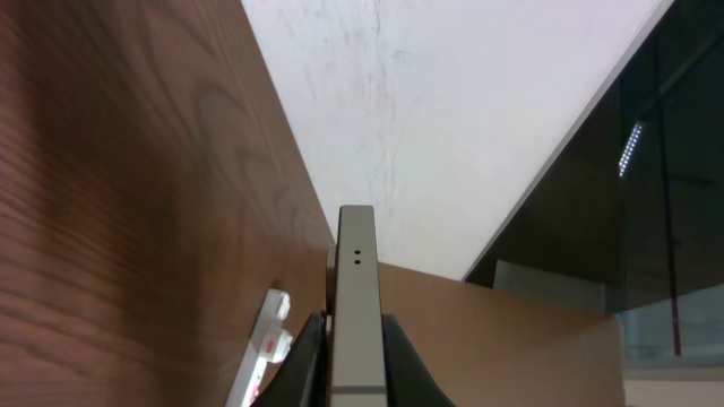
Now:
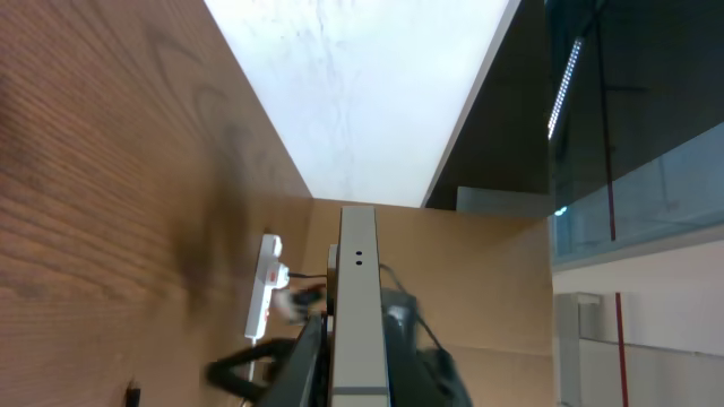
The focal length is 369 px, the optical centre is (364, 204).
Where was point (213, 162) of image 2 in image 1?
[211, 187]
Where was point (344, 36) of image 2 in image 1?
[406, 45]
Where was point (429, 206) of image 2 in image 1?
[470, 280]
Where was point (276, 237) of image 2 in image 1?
[284, 295]
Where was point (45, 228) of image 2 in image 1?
out of view
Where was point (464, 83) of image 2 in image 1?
[558, 127]
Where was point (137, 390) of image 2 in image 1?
out of view
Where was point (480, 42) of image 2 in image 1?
[598, 67]
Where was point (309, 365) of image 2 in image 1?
on the gripper
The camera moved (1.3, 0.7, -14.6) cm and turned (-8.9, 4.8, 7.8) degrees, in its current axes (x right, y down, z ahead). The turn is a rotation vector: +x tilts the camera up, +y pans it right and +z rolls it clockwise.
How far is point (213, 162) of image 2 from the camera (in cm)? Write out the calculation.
Same point in image 1: (211, 187)
Lens distortion: small
With the camera's turn undone = (211, 187) rotated by (8.9, -4.8, -7.8) degrees = (166, 151)
Shift in x = 166 - 213 = -47 px
Pixels from centre = 166 - 364 = -198 px
Depth = (focal length * move right - pixels from centre * move ahead) / shift = (369 * 1.3 - (-198) * (-14.6)) / (-47) = (479.7 - 2890.8) / (-47) = -2411.1 / (-47) = 51.3 cm
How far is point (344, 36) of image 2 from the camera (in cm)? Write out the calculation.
Same point in image 1: (406, 45)
Lens distortion: small
With the camera's turn undone = (406, 45) rotated by (8.9, -4.8, -7.8) degrees = (349, -30)
Shift in y = -30 - 36 = -66 px
Pixels from centre = -30 - 204 = -234 px
Depth = (focal length * move down - pixels from centre * move ahead) / shift = (369 * 0.7 - (-234) * (-14.6)) / (-66) = (258.3 - 3416.4) / (-66) = -3158.1 / (-66) = 47.9 cm
